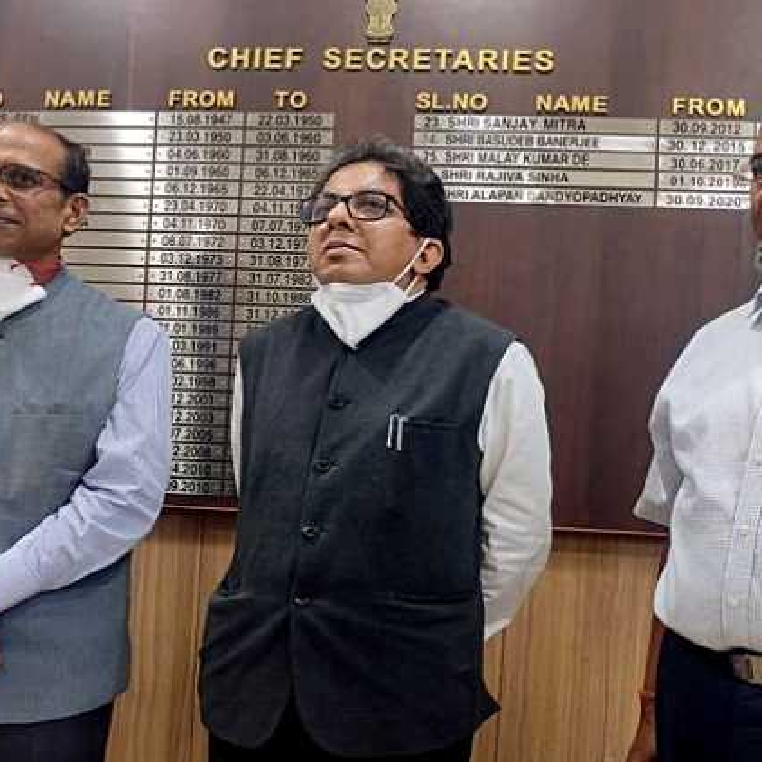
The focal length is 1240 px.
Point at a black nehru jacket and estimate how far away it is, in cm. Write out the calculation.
Location: (358, 538)
Edge pixels: (333, 752), (408, 304)
Span in pixels = √((408 - 333)² + (752 - 304)²) = 454 px
Physical span ≈ 59.6 cm
Depth = focal length · physical span / span in pixels = 1240 · 59.6 / 454 = 162.8 cm
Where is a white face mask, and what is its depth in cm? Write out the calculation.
Location: (363, 304)
Edge pixels: (325, 322), (432, 239)
Span in pixels = √((432 - 325)² + (322 - 239)²) = 135 px
Physical span ≈ 18.7 cm
Depth = focal length · physical span / span in pixels = 1240 · 18.7 / 135 = 171.8 cm
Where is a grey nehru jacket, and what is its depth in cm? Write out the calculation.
Location: (0, 486)
Edge pixels: (0, 324), (0, 721)
Span in pixels = 721 - 324 = 397 px
Physical span ≈ 53.9 cm
Depth = focal length · physical span / span in pixels = 1240 · 53.9 / 397 = 168.4 cm
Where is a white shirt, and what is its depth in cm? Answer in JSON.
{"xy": [56, 535], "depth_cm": 163.6}
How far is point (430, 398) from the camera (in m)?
1.65
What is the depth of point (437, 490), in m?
1.65
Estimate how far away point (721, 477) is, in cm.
151.0
